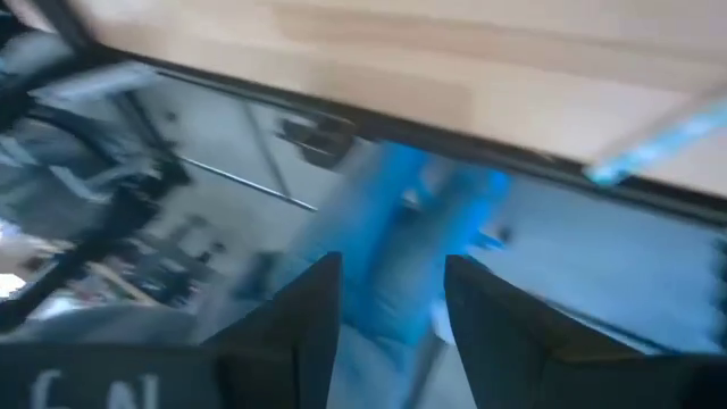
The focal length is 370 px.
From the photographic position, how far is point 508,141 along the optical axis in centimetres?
27.3

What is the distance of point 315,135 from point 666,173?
273mm

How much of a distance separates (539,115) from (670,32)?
7.9cm

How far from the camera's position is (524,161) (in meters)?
0.270

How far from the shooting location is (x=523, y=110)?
25.0cm

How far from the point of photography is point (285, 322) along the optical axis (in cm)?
6.1

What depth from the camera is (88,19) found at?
467 mm

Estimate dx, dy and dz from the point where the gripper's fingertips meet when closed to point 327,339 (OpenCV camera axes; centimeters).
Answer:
(-1.8, 0.9, -3.5)

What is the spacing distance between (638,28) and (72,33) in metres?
0.640

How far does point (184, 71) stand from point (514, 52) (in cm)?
37.6

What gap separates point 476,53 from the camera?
238mm

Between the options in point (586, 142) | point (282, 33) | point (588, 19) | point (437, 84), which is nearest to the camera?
point (588, 19)

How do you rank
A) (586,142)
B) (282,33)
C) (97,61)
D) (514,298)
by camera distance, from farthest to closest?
(97,61)
(282,33)
(586,142)
(514,298)

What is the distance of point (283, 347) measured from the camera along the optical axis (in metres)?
0.053

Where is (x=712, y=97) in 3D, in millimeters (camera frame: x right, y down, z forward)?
(182, -56, 190)

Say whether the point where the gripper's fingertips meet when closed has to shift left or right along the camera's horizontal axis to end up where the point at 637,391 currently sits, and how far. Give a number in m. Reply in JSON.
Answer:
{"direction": "right", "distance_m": 0.021}

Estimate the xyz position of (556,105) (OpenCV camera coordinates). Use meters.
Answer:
(0.124, -0.064, 0.235)

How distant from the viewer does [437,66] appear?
0.848ft

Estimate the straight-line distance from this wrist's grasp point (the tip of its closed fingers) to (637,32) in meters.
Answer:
0.185

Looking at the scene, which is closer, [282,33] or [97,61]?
[282,33]

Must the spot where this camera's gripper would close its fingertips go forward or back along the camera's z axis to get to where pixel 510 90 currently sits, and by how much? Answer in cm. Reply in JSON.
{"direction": "forward", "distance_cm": 13.5}

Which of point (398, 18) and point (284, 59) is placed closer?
point (398, 18)

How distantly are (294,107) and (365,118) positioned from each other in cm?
7.9

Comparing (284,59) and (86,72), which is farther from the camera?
(86,72)

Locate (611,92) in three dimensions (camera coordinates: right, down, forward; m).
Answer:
(0.145, -0.065, 0.212)

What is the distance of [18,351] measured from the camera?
0.107ft

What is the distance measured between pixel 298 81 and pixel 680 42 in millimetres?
276
